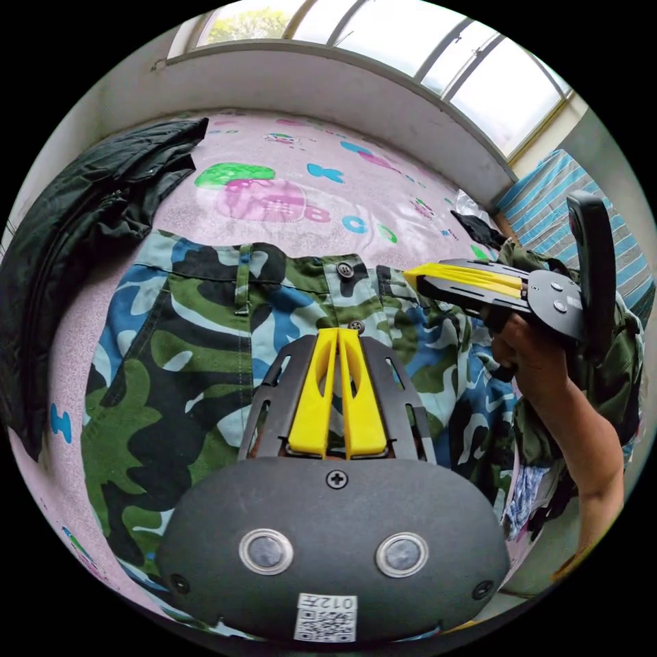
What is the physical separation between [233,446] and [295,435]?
107 mm

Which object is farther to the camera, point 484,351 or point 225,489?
point 484,351

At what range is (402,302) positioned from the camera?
248 mm

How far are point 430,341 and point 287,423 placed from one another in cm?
22.6

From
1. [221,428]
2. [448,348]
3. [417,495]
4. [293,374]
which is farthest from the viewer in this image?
[448,348]

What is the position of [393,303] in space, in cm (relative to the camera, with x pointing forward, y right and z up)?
(24.8, 8.4, 4.1)

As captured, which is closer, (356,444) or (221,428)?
(356,444)

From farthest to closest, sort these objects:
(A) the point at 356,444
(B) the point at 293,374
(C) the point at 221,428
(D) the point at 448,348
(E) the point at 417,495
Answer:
1. (D) the point at 448,348
2. (C) the point at 221,428
3. (B) the point at 293,374
4. (A) the point at 356,444
5. (E) the point at 417,495

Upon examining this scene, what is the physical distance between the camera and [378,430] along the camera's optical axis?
0.216 ft

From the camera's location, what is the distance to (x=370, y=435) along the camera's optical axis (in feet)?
0.211

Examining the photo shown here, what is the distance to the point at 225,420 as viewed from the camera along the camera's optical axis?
133 mm

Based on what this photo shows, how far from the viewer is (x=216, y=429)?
0.131 m

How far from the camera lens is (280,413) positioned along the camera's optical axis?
7.1 centimetres

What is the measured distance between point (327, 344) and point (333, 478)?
2.87 inches

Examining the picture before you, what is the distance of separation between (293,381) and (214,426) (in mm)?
107

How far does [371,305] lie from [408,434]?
0.197m

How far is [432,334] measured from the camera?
0.241 m

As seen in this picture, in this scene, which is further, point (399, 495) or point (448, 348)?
point (448, 348)

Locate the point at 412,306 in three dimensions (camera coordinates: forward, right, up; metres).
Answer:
(0.247, 0.110, 0.037)

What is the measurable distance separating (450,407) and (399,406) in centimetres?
18.3

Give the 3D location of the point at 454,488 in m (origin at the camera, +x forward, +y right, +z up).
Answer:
(0.040, 0.038, -0.047)

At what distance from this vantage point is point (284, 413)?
0.071m

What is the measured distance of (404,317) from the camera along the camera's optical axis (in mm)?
245
